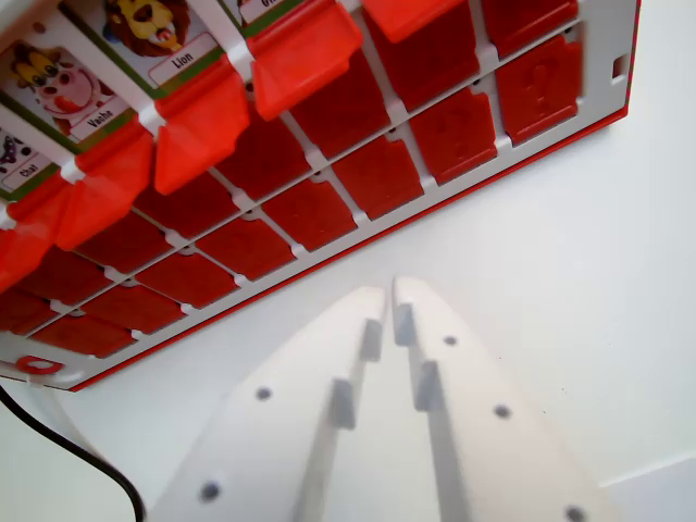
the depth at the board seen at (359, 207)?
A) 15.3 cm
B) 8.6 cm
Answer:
A)
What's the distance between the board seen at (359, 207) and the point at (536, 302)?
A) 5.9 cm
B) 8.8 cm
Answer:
B)
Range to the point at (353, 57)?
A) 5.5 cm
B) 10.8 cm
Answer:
B)
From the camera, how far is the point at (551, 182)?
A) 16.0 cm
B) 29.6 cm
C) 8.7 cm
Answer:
A)
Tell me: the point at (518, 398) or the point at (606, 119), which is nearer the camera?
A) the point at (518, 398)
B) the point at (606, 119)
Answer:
A)
